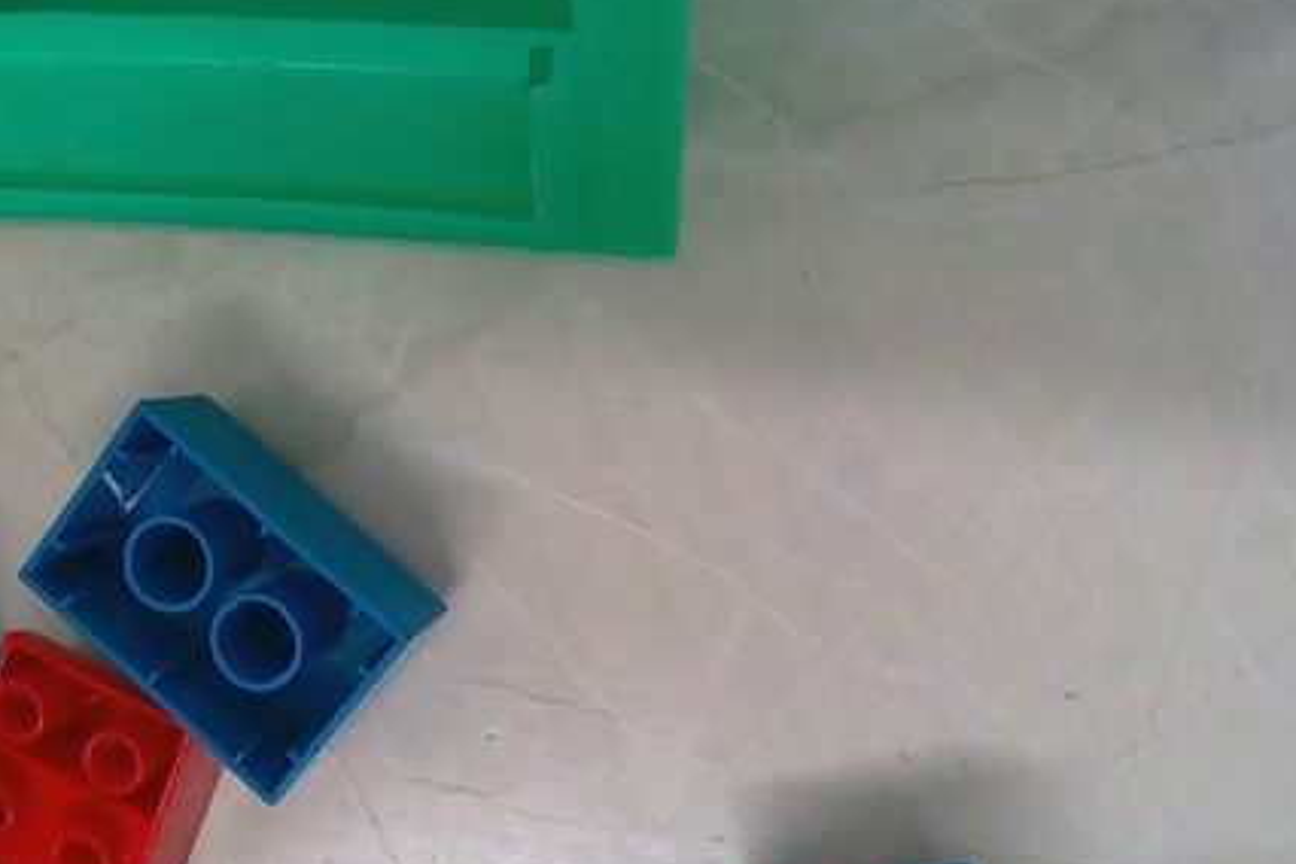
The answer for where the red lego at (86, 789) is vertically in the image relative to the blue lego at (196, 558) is down.
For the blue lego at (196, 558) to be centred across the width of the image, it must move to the right.
